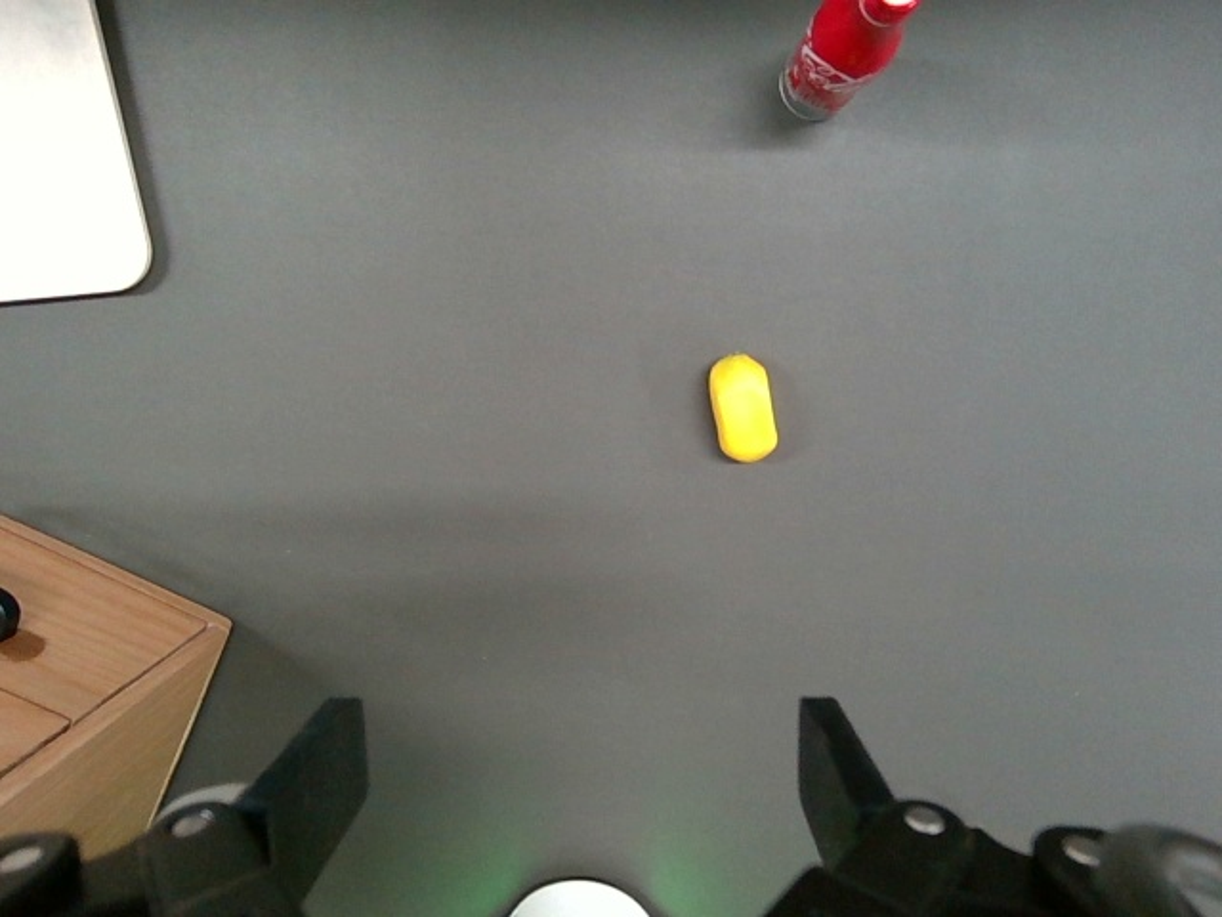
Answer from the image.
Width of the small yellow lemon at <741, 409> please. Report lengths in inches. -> 1.8 in.
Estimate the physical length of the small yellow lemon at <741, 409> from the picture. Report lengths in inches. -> 3.2 in.
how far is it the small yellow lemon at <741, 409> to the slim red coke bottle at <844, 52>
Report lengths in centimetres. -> 23.4 cm.
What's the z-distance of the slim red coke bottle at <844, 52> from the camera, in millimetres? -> 403 mm.
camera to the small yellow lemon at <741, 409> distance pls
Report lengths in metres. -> 0.537 m.
